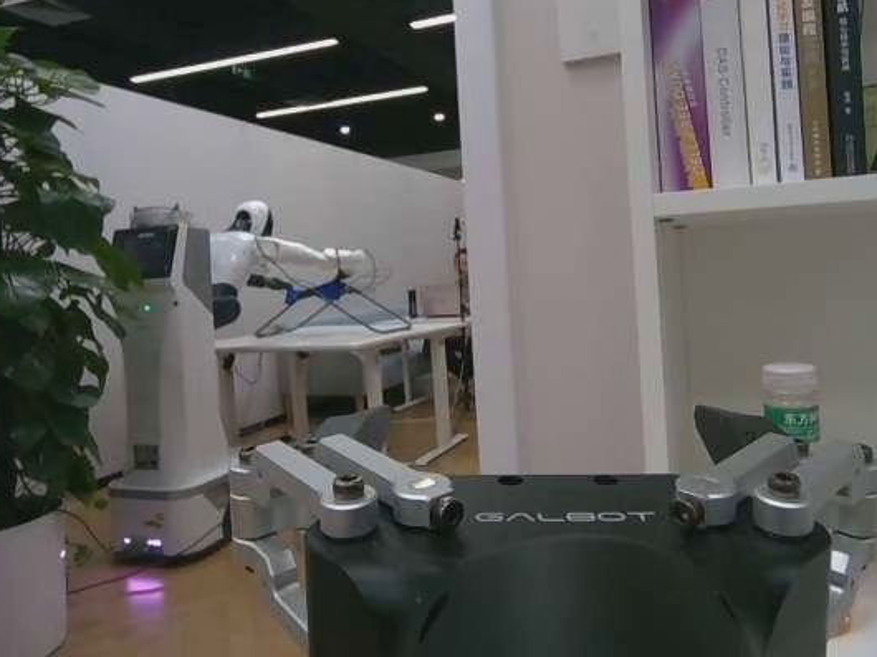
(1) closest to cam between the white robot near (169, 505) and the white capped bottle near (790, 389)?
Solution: the white capped bottle
